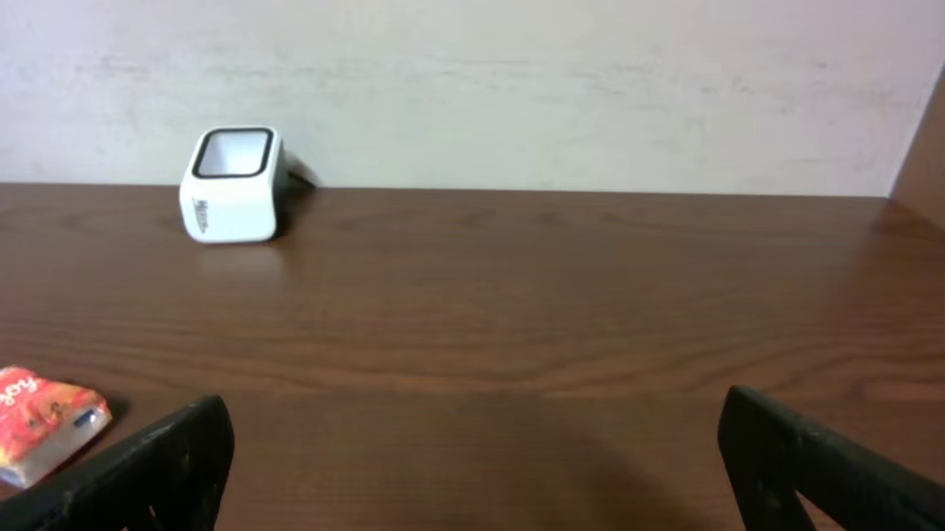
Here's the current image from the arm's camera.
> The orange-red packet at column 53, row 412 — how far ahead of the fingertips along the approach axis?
about 12.7 centimetres
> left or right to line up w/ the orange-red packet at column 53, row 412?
left
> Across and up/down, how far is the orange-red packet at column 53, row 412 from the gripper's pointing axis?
left 22.5 centimetres, down 10.9 centimetres
